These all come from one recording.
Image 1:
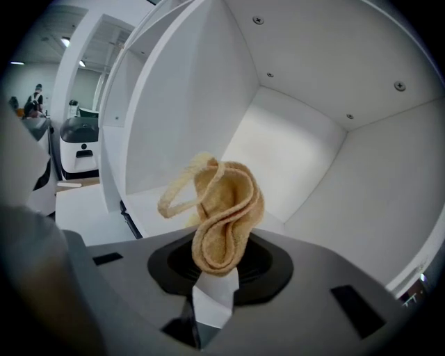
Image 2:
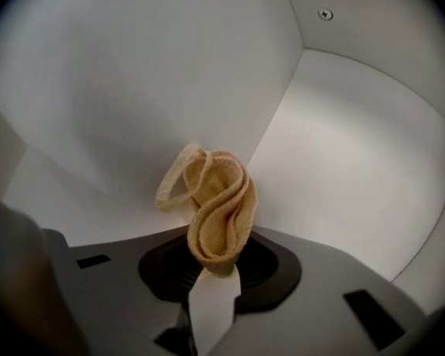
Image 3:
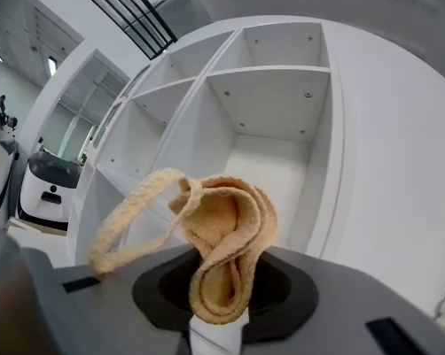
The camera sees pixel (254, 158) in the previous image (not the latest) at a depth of 147 mm.
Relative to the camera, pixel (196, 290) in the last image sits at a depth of 77 mm.
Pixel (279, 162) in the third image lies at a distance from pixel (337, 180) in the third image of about 277 mm.
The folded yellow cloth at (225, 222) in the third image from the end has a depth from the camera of 76 mm.
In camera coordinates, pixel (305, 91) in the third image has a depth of 203 mm.
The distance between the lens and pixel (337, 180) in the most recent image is 110 mm.
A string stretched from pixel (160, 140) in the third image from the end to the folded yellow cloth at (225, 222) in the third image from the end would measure 123 mm.
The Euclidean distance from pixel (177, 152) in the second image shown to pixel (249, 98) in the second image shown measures 74 mm.
